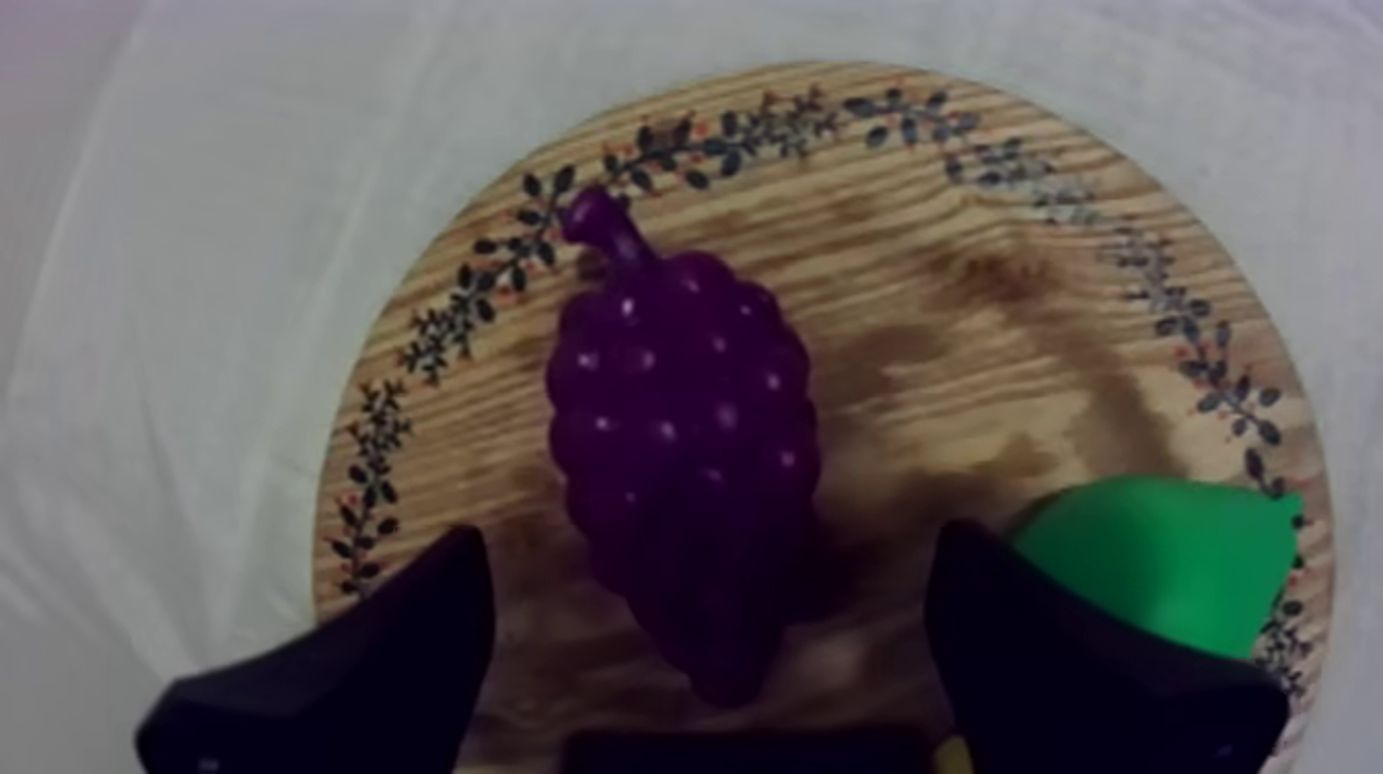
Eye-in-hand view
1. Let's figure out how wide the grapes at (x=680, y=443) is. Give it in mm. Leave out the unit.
65
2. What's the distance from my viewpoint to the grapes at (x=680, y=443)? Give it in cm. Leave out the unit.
18.0
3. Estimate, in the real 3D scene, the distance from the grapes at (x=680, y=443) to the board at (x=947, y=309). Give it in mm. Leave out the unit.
93
